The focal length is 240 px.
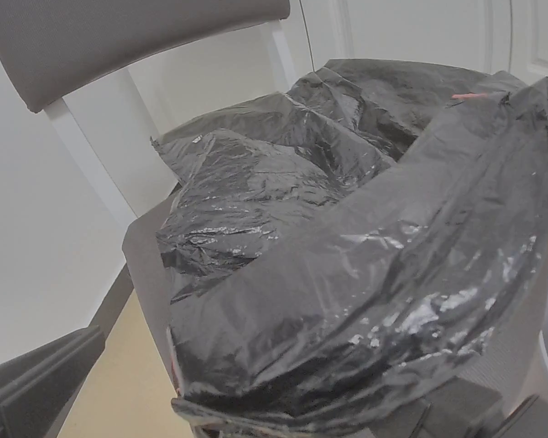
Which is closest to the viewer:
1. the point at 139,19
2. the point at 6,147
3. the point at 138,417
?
the point at 139,19

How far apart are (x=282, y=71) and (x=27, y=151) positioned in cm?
56.9

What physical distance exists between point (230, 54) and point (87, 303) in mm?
744

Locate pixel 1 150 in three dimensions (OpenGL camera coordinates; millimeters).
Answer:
(-553, 150, -267)

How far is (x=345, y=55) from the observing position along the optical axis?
378 millimetres

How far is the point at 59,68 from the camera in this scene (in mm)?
139

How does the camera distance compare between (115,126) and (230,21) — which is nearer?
(230,21)

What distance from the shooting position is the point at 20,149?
312 mm

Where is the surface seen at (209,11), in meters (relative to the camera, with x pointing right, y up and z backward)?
(-0.061, 0.248, -0.217)

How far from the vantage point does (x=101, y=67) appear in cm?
17.0

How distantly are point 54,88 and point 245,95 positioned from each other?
358mm

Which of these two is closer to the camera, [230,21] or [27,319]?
[230,21]

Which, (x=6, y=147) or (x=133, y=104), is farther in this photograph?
(x=133, y=104)

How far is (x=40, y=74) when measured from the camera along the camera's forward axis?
128 mm

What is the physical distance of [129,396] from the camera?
44.6 centimetres

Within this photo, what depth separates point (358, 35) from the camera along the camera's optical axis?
34.8 cm

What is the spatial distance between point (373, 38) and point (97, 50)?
1.387 ft

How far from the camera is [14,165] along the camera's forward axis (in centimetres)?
30.3

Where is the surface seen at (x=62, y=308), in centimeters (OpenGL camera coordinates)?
(-54.3, -24.9, -43.8)

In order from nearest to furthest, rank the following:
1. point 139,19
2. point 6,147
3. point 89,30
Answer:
point 89,30 → point 139,19 → point 6,147

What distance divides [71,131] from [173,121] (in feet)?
1.187

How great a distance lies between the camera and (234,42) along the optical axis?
364 mm

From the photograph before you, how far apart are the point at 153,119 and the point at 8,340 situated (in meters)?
0.662
